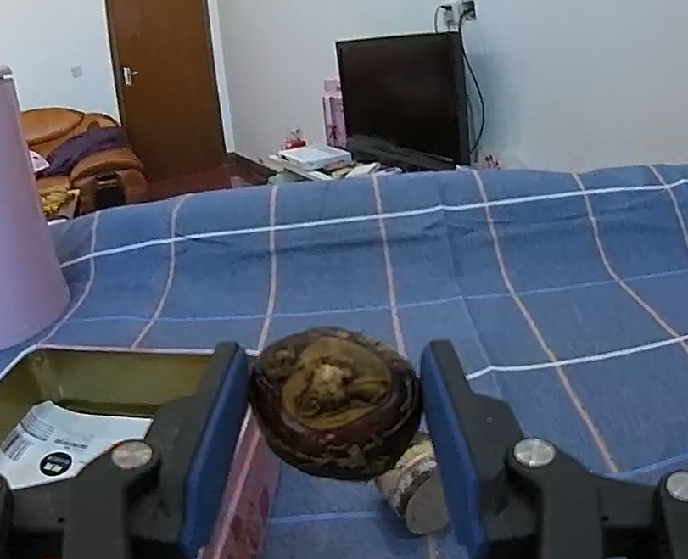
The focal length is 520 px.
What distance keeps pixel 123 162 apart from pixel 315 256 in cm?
306.2

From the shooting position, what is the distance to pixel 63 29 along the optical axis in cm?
333.5

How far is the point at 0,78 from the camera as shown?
0.313 m

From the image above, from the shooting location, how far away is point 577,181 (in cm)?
41.3

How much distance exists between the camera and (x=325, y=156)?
219.3cm

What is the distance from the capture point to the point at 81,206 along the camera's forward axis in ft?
8.862

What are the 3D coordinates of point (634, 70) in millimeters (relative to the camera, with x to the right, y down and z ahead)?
(758, -517, 1107)

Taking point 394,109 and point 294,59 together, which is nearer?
point 394,109

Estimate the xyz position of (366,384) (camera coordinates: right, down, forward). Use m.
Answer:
(0.005, 0.023, 0.112)

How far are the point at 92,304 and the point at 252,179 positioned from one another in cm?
363.4

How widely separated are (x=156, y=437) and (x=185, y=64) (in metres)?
4.485

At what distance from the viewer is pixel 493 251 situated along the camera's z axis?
400 millimetres

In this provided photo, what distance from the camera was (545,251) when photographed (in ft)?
1.297

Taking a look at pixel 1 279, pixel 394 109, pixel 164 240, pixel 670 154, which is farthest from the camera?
pixel 394 109

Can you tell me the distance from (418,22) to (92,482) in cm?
203.9

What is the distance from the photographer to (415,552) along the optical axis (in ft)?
0.608

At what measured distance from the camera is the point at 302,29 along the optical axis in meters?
2.667

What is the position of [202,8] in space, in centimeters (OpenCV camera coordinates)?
(-121.2, -228.1, 386.7)

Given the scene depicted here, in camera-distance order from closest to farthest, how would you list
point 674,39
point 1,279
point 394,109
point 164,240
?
point 1,279, point 164,240, point 674,39, point 394,109

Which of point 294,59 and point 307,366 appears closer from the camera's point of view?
point 307,366

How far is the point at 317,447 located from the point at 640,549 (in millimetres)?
68

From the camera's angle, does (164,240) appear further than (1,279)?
Yes

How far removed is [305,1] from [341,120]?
0.835 metres
